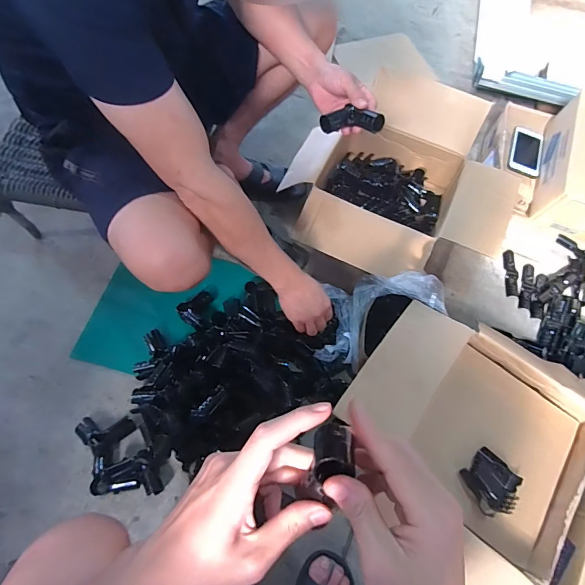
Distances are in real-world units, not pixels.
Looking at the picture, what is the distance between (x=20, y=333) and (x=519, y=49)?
5.248ft

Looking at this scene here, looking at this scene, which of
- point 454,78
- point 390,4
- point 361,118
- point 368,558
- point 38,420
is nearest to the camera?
point 368,558

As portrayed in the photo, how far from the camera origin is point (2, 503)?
712mm

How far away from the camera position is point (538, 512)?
2.206 feet

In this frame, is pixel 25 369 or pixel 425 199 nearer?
pixel 25 369

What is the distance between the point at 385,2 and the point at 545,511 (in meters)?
1.701

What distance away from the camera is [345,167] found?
1.006m

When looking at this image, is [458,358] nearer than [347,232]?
Yes

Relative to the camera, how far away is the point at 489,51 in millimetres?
1218

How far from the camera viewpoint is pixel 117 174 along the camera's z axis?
1.925 feet

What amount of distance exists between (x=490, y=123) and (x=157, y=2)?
1034 mm

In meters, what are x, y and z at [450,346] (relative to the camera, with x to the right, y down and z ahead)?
(0.305, 0.102, 0.734)

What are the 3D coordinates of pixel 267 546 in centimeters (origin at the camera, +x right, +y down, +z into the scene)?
(-1.7, 17.4, 26.9)

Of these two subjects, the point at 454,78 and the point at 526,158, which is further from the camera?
the point at 454,78

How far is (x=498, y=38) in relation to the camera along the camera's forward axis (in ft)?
4.016

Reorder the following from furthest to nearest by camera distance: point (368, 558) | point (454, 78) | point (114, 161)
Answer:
point (454, 78) > point (114, 161) > point (368, 558)

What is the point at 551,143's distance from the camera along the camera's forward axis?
0.944m

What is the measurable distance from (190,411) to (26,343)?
42.4 cm

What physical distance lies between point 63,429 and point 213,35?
0.846 meters

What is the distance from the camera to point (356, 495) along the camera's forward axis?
259mm

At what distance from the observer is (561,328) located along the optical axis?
2.900ft

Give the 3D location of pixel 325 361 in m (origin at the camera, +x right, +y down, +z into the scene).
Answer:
(0.072, 0.145, 0.820)

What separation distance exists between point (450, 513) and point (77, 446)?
0.746 metres
